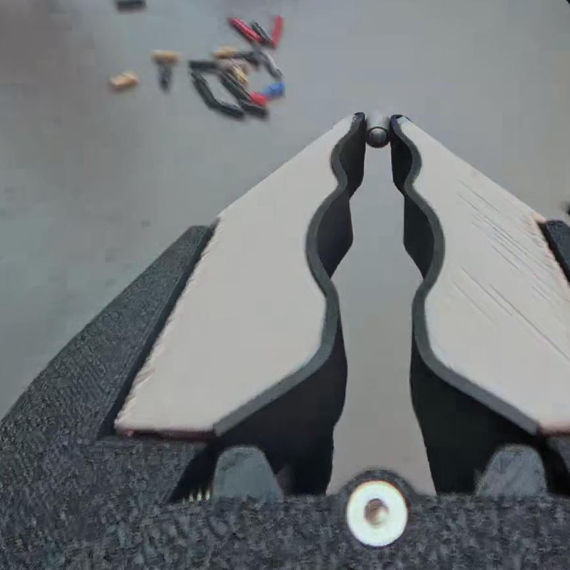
Tell me the distance between the camera and the surface at (x=14, y=531).
Answer: 6.6 cm
Let me know the depth of the black pin at (x=375, y=135).
Answer: 13.6 cm
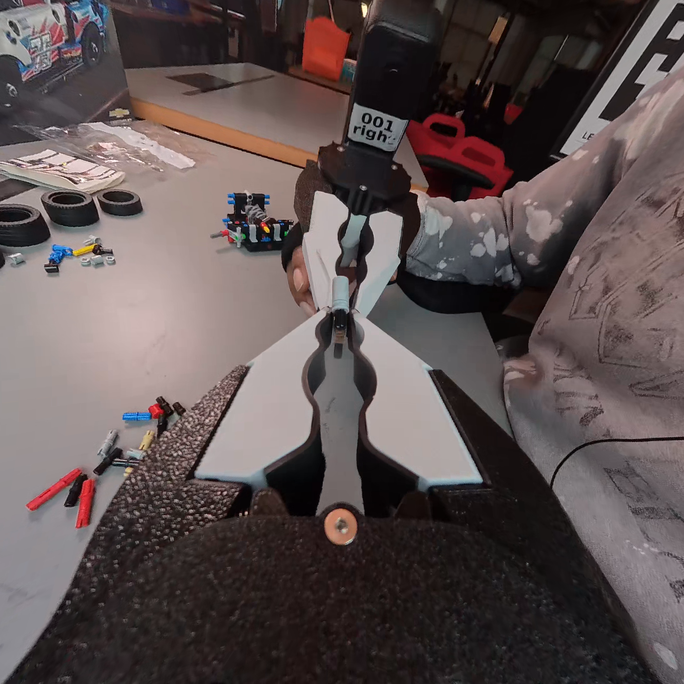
Tell me the distance between the camera and the surface at (x=583, y=619).
Answer: 4.4 cm
Let me know the depth of the half-built brick model at (x=255, y=226).
Answer: 35.8 cm
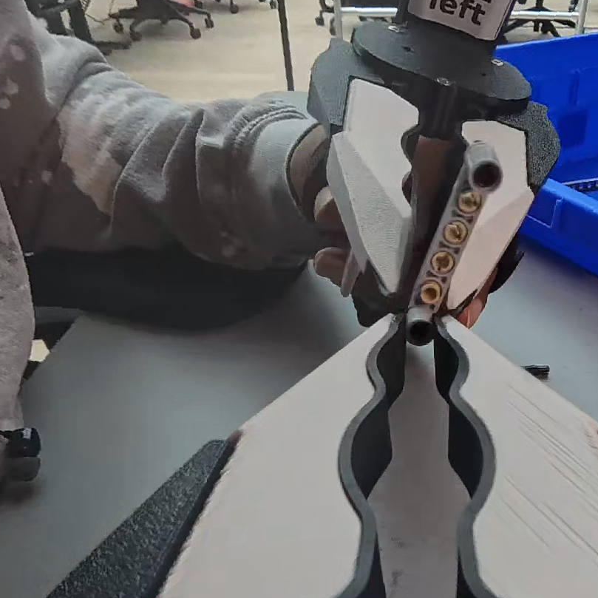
Tell me the distance between the camera and the grey Technic beam at (x=449, y=236).
Answer: 13.9 cm
Let me know the depth of the surface at (x=330, y=525).
Answer: 7.7 cm
